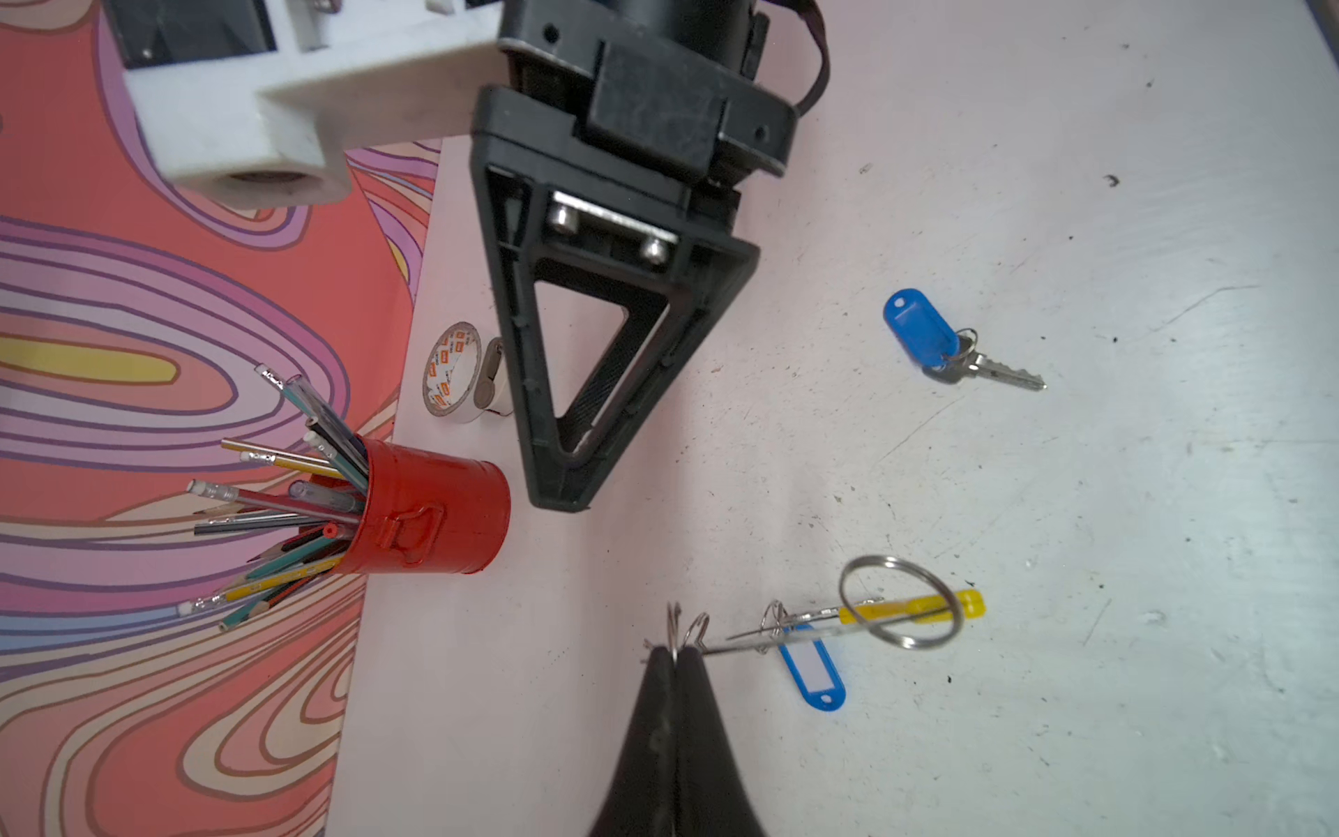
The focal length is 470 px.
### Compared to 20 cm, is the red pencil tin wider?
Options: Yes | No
No

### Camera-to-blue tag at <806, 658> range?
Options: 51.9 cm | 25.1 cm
25.1 cm

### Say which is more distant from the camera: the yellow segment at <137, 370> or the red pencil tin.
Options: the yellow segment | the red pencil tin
the yellow segment

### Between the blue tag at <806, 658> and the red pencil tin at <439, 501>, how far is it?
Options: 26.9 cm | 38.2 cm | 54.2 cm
26.9 cm

